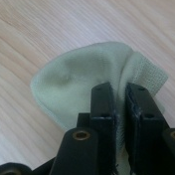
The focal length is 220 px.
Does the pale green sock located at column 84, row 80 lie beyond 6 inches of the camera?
No
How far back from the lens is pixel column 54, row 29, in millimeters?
Approx. 177 millimeters
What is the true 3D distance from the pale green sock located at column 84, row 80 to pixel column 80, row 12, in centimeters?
Approx. 9.9 centimeters
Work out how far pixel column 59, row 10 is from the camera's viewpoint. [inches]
Approx. 7.2 inches
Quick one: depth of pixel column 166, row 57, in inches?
Approx. 6.7 inches
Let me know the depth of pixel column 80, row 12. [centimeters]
Approx. 18.3 centimeters
